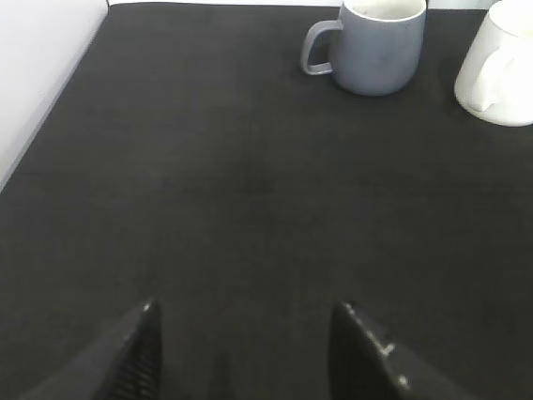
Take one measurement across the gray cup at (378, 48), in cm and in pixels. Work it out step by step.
Physical span ≈ 11.2 cm
Opposite edges: (302, 48), (420, 48)
Apparent span = 420 − 302 = 118 px
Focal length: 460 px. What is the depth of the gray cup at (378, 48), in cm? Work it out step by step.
Distance = focal length × physical span ÷ apparent span = 460 × 11.2 ÷ 118 = 43.7 cm
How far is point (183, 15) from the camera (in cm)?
60.1
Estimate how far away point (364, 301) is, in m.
0.319
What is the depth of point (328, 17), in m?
0.585
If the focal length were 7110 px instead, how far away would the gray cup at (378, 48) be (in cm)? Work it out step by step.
Distance = focal length × physical span ÷ apparent span = 7110 × 11.2 ÷ 118 = 674.8 cm
